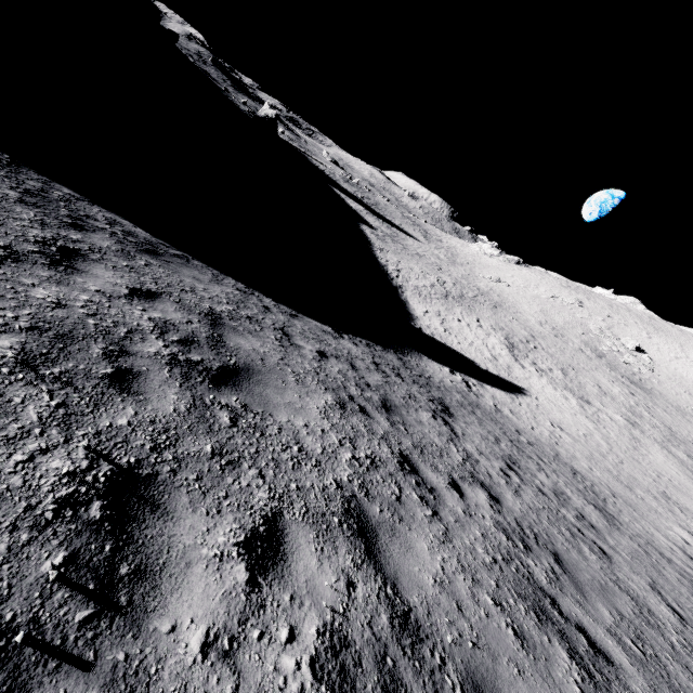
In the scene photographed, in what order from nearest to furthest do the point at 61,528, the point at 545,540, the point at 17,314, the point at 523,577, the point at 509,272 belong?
the point at 61,528 → the point at 17,314 → the point at 523,577 → the point at 545,540 → the point at 509,272

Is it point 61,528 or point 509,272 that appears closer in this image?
point 61,528

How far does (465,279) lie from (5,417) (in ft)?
179

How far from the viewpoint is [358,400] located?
6957 mm

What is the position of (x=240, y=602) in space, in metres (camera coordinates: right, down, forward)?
(-0.65, 1.58, 2.14)

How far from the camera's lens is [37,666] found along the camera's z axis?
143cm

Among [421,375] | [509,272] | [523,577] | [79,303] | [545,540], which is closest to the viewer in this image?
[79,303]

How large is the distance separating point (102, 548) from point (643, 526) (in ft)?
48.6

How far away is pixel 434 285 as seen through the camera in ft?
127

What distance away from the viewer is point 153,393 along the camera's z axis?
11.0ft

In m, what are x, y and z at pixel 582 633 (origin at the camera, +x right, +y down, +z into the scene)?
(2.71, 3.31, 3.99)

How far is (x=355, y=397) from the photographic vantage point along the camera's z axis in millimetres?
6957

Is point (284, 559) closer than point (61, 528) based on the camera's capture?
No

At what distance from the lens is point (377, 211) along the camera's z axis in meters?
67.2

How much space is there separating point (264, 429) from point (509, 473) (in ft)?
23.1

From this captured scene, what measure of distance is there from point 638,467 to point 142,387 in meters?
23.9

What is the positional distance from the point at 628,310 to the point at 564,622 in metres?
74.6

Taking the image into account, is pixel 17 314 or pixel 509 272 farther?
pixel 509 272

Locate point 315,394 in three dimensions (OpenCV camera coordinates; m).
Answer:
(-0.52, 0.81, 5.81)

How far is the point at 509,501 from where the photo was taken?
670 centimetres

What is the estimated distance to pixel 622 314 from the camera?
58219 mm

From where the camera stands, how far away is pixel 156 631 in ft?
5.83

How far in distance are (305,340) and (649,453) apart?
24376mm
